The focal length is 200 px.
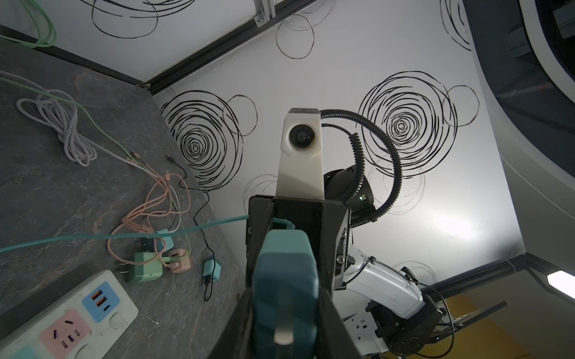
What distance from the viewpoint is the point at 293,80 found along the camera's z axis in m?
0.65

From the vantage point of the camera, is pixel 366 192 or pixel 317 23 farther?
pixel 317 23

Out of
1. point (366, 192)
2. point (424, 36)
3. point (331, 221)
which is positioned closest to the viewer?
point (331, 221)

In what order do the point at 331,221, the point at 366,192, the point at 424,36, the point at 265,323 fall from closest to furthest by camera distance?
the point at 265,323 → the point at 331,221 → the point at 366,192 → the point at 424,36

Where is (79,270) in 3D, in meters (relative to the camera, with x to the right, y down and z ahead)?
(-0.281, 0.111, 0.272)

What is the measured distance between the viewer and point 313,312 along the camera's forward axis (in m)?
0.08

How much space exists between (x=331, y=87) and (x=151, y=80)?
1.872 ft

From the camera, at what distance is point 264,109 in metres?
0.66

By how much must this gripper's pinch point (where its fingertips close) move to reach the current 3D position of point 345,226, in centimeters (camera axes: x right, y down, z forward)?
(5.0, -1.7, 7.2)

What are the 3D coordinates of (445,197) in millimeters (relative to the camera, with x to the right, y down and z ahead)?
(551, 47, 691)

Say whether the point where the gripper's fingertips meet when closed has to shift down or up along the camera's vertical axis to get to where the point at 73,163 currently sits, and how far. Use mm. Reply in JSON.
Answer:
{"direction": "up", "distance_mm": 80}

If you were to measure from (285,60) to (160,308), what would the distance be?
676 mm

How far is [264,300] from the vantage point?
0.08 metres

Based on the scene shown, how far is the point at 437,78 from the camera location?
2.075 feet

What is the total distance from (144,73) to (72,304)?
58.7cm

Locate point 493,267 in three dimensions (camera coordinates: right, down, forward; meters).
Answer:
(0.741, 0.281, 0.713)

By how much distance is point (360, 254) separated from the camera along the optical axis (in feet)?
1.11

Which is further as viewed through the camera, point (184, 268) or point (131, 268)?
point (184, 268)

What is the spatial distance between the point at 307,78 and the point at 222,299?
659 mm

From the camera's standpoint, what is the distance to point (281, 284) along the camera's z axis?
0.259 ft

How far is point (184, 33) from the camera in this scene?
52.5 cm

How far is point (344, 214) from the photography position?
0.16m

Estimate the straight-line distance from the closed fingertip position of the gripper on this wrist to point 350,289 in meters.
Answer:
0.29

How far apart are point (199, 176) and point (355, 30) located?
67.2 cm

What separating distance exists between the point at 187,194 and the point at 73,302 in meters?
0.36

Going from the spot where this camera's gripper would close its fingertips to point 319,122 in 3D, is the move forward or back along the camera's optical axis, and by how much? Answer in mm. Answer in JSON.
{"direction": "forward", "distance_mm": 77}

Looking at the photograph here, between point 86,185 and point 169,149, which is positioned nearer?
point 86,185
